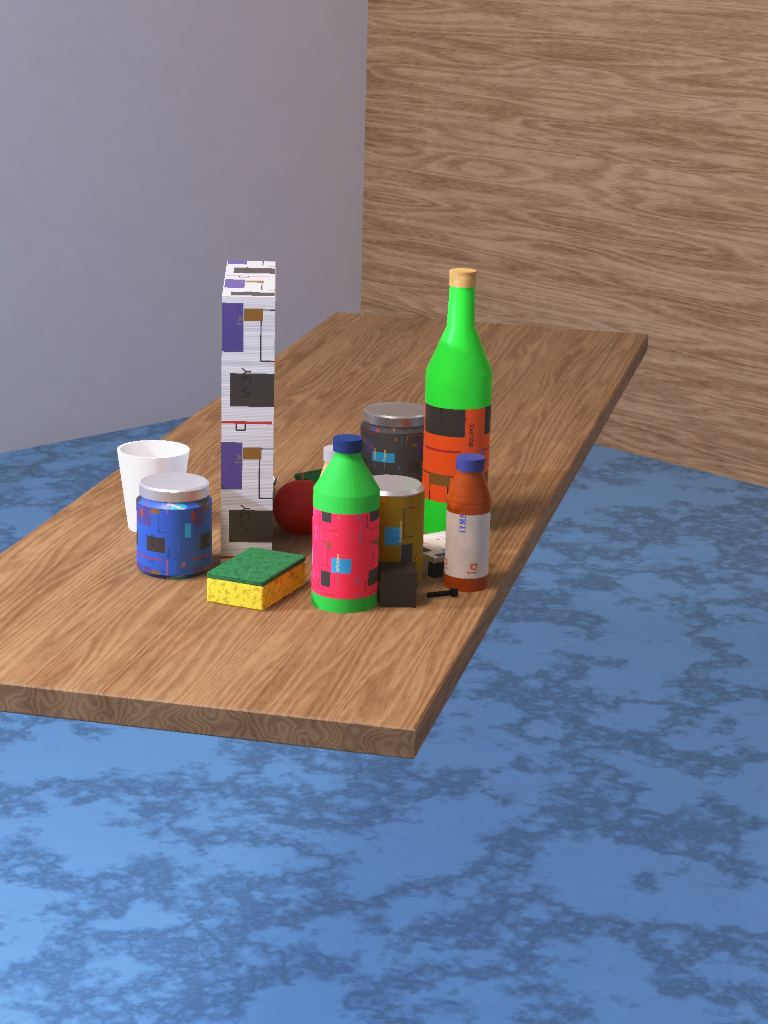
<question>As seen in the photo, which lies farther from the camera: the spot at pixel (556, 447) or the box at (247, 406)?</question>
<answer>spot at pixel (556, 447)</answer>
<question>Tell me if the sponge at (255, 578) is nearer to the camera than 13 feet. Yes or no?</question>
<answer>yes</answer>
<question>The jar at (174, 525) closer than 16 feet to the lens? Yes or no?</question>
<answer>yes</answer>
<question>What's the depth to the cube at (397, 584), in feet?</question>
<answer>7.2</answer>
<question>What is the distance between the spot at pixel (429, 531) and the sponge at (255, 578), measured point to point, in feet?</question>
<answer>1.1</answer>
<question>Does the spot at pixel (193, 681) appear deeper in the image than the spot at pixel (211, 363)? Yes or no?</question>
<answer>no</answer>
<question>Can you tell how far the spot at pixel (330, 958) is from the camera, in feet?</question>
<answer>10.7</answer>
